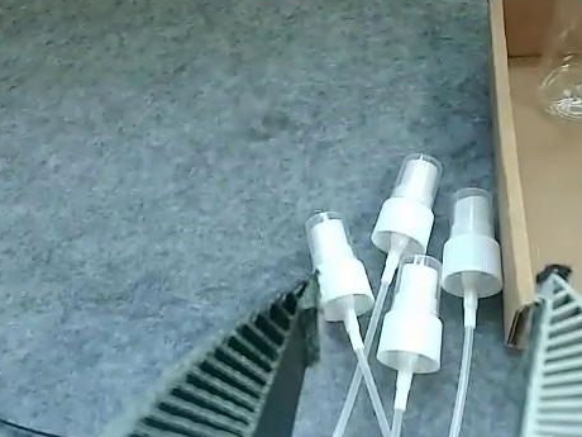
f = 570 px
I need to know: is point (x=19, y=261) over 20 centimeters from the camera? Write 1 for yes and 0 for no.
1
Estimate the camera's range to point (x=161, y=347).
Roughly 24.2 centimeters.
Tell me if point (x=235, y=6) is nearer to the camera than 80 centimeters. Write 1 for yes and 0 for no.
1
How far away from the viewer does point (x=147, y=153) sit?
Somewhere near 29.8 centimeters.
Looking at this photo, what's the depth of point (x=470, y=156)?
Approximately 25.5 centimeters.
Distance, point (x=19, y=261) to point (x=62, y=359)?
Roughly 5.9 centimeters.
